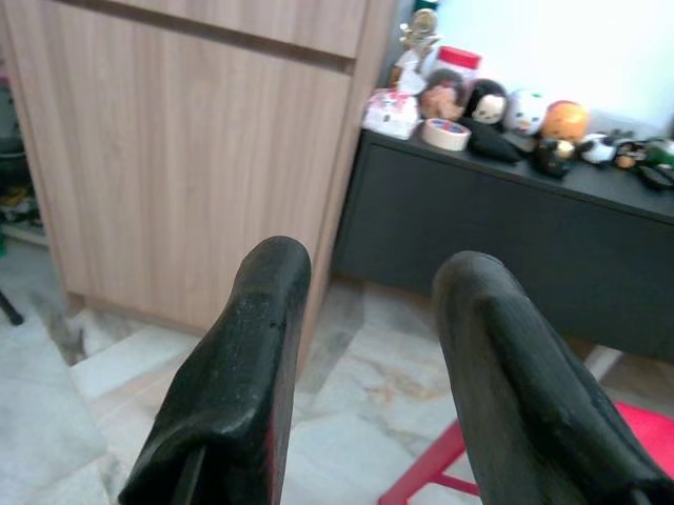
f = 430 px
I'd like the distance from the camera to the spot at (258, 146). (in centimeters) That's 70.6cm.
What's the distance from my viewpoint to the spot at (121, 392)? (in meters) Depth: 0.885m.
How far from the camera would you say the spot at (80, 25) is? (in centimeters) Maybe 64.9cm.
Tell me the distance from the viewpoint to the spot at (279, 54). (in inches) Roughly 24.6in from the viewpoint.
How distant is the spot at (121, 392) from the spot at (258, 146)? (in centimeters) ~59.4cm
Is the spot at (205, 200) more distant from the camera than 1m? no
